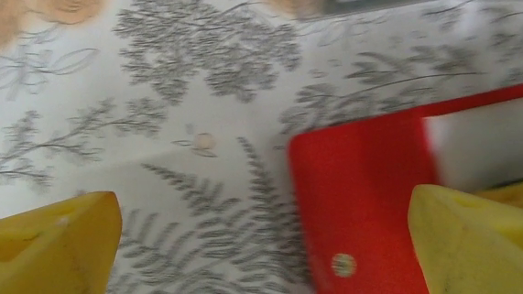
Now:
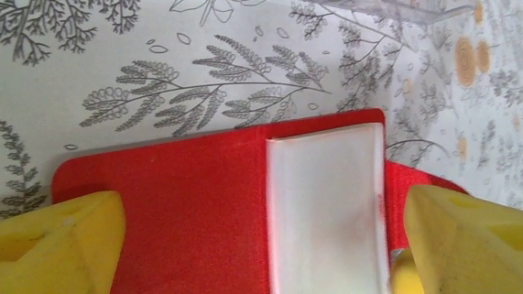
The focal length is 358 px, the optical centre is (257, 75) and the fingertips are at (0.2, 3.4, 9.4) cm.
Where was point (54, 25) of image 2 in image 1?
[253, 76]
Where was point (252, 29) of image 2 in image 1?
[388, 40]
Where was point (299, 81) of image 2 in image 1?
[446, 69]
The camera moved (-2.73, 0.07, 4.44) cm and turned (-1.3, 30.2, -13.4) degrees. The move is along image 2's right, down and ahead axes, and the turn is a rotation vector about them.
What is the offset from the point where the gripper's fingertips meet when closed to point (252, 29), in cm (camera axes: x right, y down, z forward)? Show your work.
Same point in image 1: (388, 40)
Lens distortion: small
Corrected for the turn = (388, 40) rotated by (1.3, -30.2, 13.4) degrees = (200, 42)
Shift in x = 200 − 252 = -52 px
Pixels from centre = 200 − 257 = -57 px
Depth = (focal length × move right − pixels from centre × move ahead) / shift = (358 × (-2.73) − (-57) × 4.44) / (-52) = (-977.34 − (-253.08)) / (-52) = -724.26 / (-52) = 13.9 cm
Right of the camera = (x − centre x) × depth / focal length = (252 − 257) × 13.9 / 358 = -0.2 cm
Down from the camera = (y − centre y) × depth / focal length = (29 − 75) × 13.9 / 358 = -1.8 cm
From the fingertips = (right, down, depth) − fingertips = (-0.2, -1.8, 13.9) − (0.2, 3.4, 9.4) = (-0.4, -5.2, 4.5) cm
Would closing now pinch that exact spot? no
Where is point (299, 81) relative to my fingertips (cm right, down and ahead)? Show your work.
Same point in image 1: (446, 69)
Lens distortion: small
Corrected for the turn = (446, 69) rotated by (1.3, -30.2, 13.4) degrees = (241, 80)
Shift in x = 241 − 299 = -58 px
Pixels from centre = 241 − 257 = -16 px
Depth = (focal length × move right − pixels from centre × move ahead) / shift = (358 × (-2.73) − (-16) × 4.44) / (-58) = (-977.34 − (-71.04)) / (-58) = -906.3 / (-58) = 15.6 cm
Right of the camera = (x − centre x) × depth / focal length = (299 − 257) × 15.6 / 358 = 1.8 cm
Down from the camera = (y − centre y) × depth / focal length = (81 − 75) × 15.6 / 358 = 0.3 cm
From the fingertips = (right, down, depth) − fingertips = (1.8, 0.3, 15.6) − (0.2, 3.4, 9.4) = (1.6, -3.1, 6.2) cm
Would closing now pinch that exact spot? no
